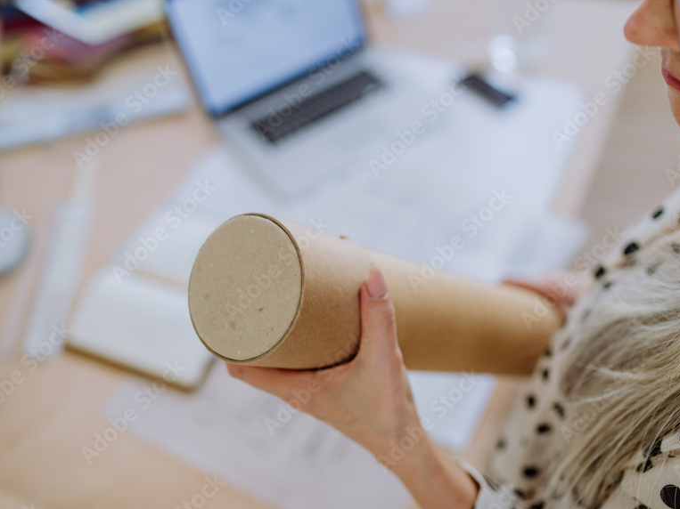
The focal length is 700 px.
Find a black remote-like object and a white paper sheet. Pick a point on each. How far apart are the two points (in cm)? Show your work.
Black remote-like object: pixel (486, 90), depth ≈ 110.7 cm
White paper sheet: pixel (274, 456), depth ≈ 78.8 cm
Offset in the image plane ≈ 57.2 cm
Depth offset = 110.7 − 78.8 = 31.9 cm
Total distance = √(offset in the image plane² + depth offset²) = √(57.2² + 31.9²) = 65.5 cm
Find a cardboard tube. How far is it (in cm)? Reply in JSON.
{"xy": [320, 304], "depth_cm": 55.2}
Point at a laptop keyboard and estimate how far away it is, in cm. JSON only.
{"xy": [316, 106], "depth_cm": 110.1}
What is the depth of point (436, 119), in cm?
108.8
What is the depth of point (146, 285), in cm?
91.6
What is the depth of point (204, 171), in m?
1.059
